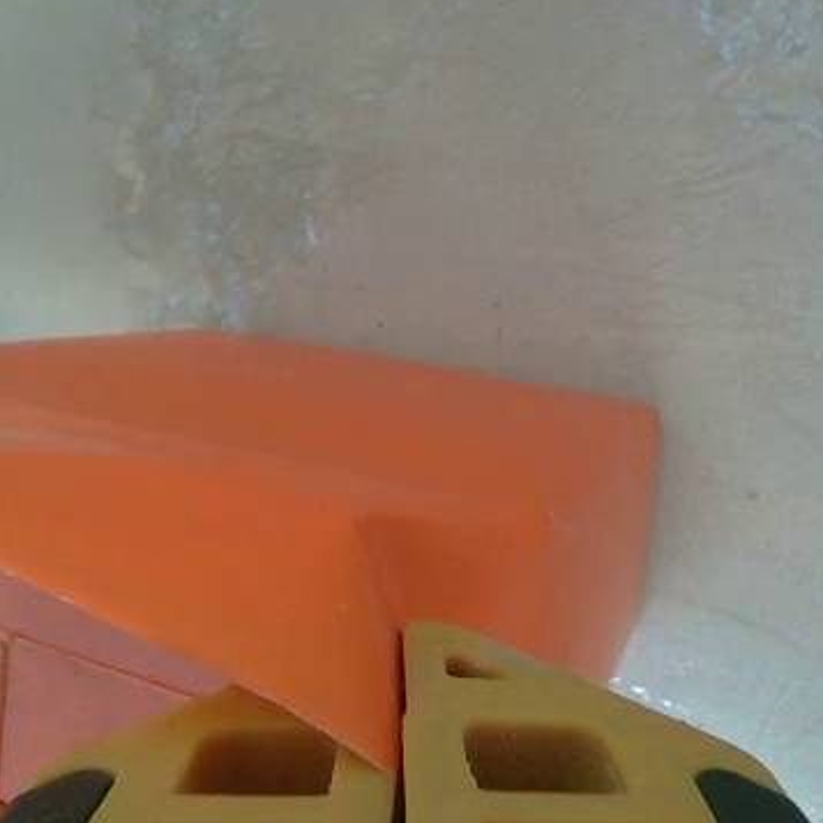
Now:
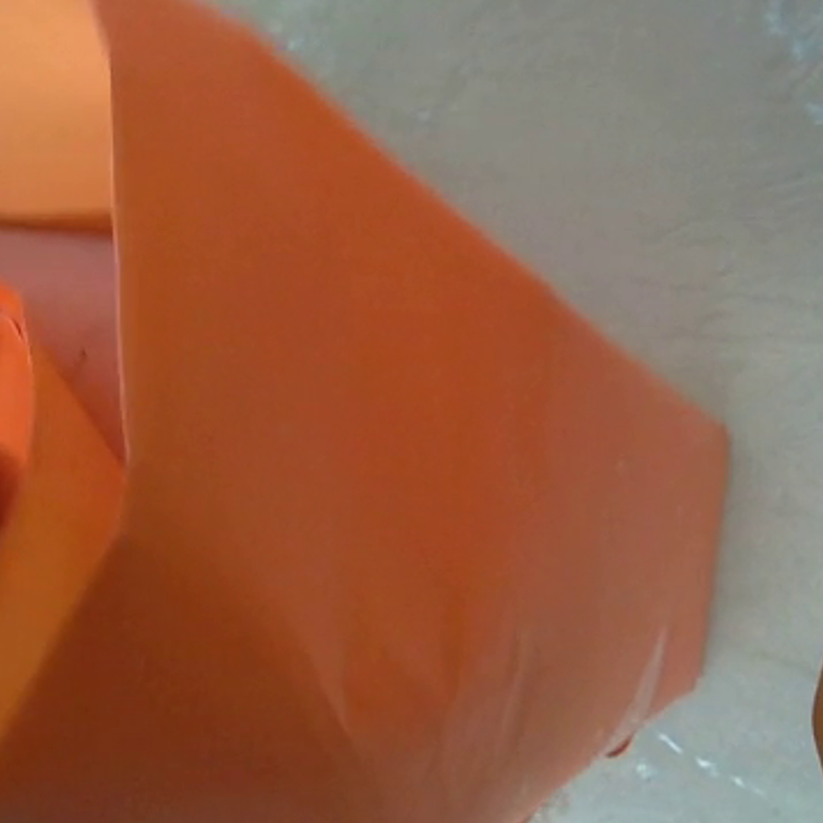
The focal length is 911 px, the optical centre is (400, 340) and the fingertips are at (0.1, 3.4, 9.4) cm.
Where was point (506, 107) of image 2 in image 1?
[447, 92]
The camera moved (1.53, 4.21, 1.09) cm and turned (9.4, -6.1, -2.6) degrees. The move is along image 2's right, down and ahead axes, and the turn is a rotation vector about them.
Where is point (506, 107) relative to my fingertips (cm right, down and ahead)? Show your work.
Same point in image 1: (447, 92)
Lens distortion: small
Corrected for the turn = (447, 92) rotated by (-9.4, 6.1, 2.6) degrees = (550, 250)
Parallax in y = 250 − 107 = 143 px
Pixels from centre = 250 − 340 = -90 px
Depth = (focal length × move down − pixels from centre × move ahead) / parallax = (911 × 4.21 − (-90) × 1.09) / 143 = (3835.31 − (-98.1)) / 143 = 3933.41 / 143 = 27.5 cm
Right of the camera = (x − centre x) × depth / focal length = (506 − 400) × 27.5 / 911 = 3.2 cm
Down from the camera = (y − centre y) × depth / focal length = (107 − 340) × 27.5 / 911 = -7.0 cm
Offset = (right, down, depth) − fingertips = (3.2, -7.0, 27.5) − (0.1, 3.4, 9.4) = (3.1, -10.4, 18.1) cm
Would the fingertips close on that exact spot? no
